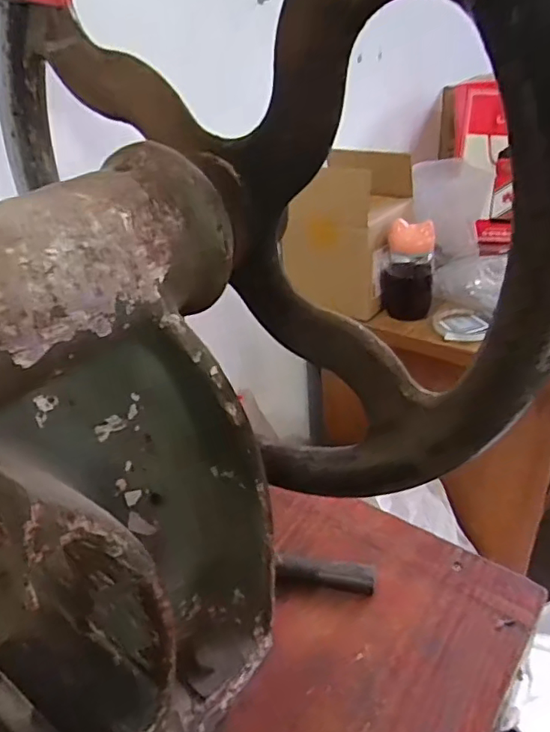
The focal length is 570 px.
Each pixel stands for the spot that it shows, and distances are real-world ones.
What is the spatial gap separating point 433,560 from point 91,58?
468mm

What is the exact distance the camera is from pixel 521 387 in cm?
27.6

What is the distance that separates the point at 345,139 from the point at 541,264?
3.303ft

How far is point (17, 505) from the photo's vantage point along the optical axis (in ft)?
0.70

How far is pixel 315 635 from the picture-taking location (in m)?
0.45

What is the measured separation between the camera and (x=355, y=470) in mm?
376

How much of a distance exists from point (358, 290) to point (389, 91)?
420 millimetres

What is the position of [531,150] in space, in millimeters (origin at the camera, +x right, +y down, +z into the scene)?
(100, -84, 222)

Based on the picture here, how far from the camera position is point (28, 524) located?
0.22 m

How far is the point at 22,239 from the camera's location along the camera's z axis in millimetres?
230

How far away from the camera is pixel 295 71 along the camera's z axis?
0.28 meters

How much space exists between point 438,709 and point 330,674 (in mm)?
78

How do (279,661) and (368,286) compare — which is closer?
(279,661)

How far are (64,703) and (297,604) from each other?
7.71 inches

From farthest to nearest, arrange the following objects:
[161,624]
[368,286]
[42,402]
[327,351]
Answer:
[368,286]
[327,351]
[161,624]
[42,402]

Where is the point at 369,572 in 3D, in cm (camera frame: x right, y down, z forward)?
(8.0, 17.4, 47.9)

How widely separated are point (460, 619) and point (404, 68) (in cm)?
88.8

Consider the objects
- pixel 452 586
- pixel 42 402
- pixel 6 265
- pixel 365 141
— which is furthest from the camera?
pixel 365 141

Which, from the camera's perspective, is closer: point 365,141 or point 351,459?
point 351,459

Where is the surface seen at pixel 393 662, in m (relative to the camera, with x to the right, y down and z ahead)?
(0.088, 0.222, 0.425)

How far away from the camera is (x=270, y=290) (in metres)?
0.35

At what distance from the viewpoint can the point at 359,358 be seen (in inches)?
13.29

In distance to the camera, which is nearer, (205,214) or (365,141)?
(205,214)
